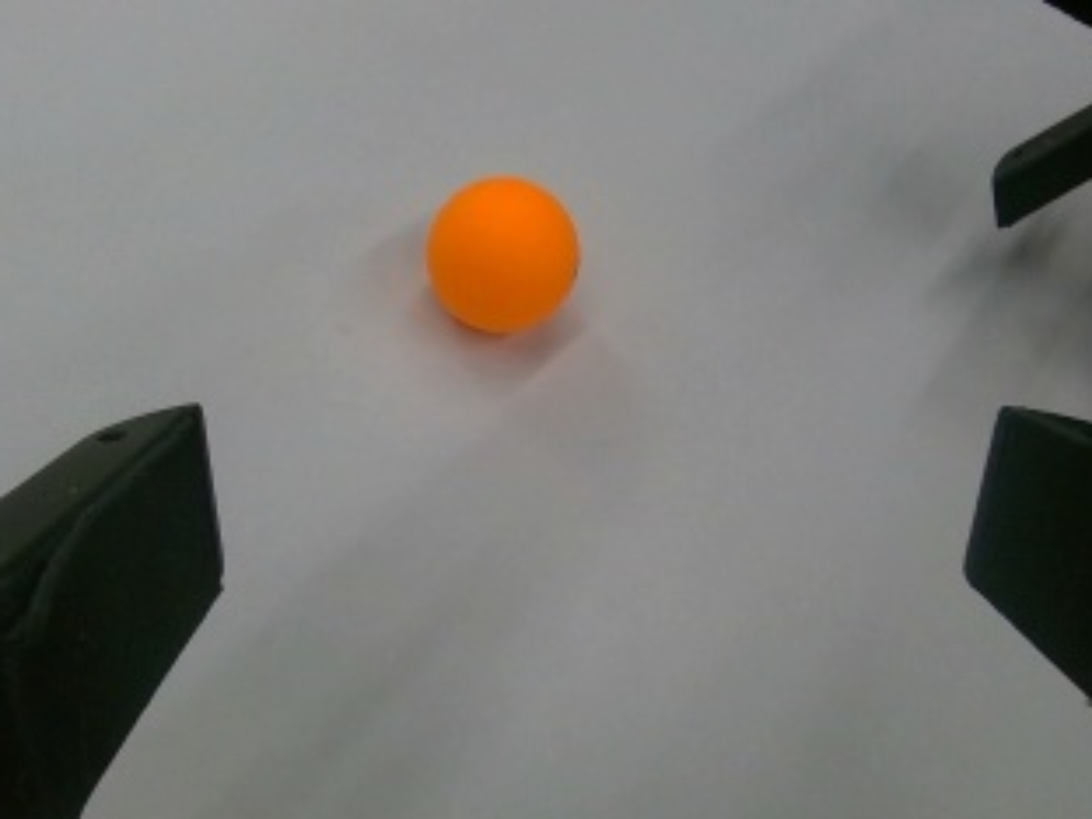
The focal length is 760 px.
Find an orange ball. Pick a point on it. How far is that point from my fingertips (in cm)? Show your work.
Where the fingertips would meet: pixel (580, 463), depth: about 11.2 cm
Orange ball: pixel (502, 236), depth: about 18.6 cm
Ahead = object depth - fingertip depth = 18.6 - 11.2 = 7.4 cm
Right of the fingertips: about -1.2 cm
Down from the fingertips: about -5.1 cm
Straight-line distance = sqrt(ahead^2 + right^2 + down^2) = sqrt(7.4^2 + (-1.2)^2 + (-5.1)^2) = 9.1 cm
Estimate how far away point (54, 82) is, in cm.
22.9
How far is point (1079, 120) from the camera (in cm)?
23.3
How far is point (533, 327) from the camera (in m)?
0.215
